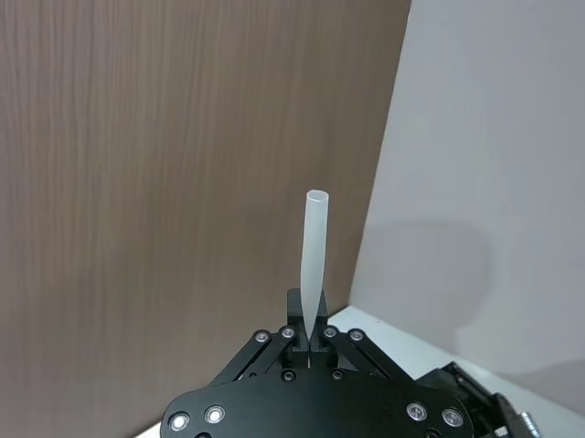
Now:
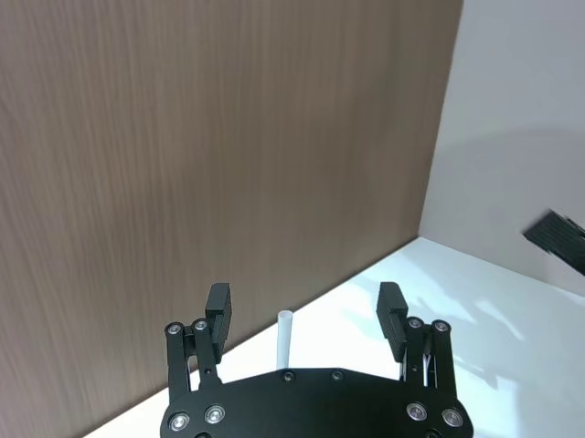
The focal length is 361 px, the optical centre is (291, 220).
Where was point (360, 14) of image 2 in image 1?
[298, 117]
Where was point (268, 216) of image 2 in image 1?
[201, 293]
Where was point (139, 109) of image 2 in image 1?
[81, 201]
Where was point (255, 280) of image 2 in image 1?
[183, 354]
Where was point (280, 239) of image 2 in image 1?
[211, 313]
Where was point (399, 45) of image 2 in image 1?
[333, 140]
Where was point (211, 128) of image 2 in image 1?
[151, 215]
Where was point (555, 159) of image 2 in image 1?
[462, 245]
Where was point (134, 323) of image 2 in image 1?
[49, 405]
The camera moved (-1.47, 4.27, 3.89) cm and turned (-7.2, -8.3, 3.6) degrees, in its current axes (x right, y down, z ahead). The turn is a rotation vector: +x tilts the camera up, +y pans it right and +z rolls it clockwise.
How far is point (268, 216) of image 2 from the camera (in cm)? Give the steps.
Match in image 1: (201, 293)
Lens distortion: small
Without the rotation = (201, 293) rotated by (7.2, 8.3, -3.6) degrees = (259, 249)
Disparity in y = 249 - 216 = 33 px
Pixels from centre = 249 - 220 = 29 px
Depth = (focal length * move down - pixels from centre * move ahead) / disparity = (361 * 4.27 - 29 * 3.89) / 33 = (1541.47 - 112.81) / 33 = 1428.66 / 33 = 43.3 cm
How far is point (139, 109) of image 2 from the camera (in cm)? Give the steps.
Match in image 1: (81, 201)
Lens distortion: small
Without the rotation = (81, 201) rotated by (7.2, 8.3, -3.6) degrees = (142, 169)
Disparity in y = 169 - 109 = 60 px
Pixels from centre = 169 - 220 = -51 px
Depth = (focal length * move down - pixels from centre * move ahead) / disparity = (361 * 4.27 - (-51) * 3.89) / 60 = (1541.47 - (-198.39)) / 60 = 1739.86 / 60 = 29.0 cm
